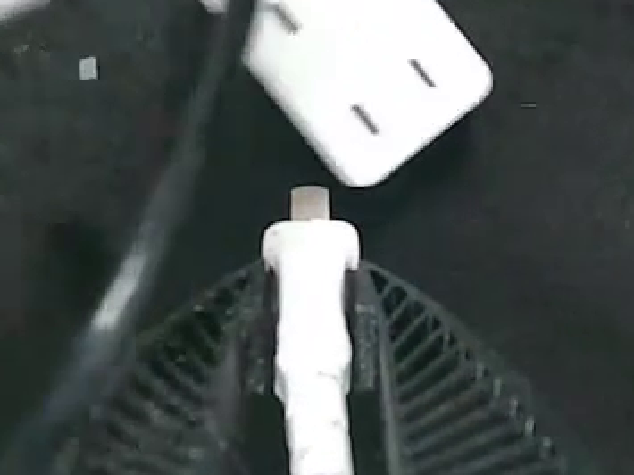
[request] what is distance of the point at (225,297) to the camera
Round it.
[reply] 12 centimeters.
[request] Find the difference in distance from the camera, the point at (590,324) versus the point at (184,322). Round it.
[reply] 4 centimeters.
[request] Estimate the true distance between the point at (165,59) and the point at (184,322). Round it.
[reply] 6 centimeters.
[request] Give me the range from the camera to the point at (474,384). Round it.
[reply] 10 centimeters.
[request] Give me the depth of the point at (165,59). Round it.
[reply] 15 centimeters.
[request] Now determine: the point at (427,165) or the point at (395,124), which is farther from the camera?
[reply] The point at (427,165).
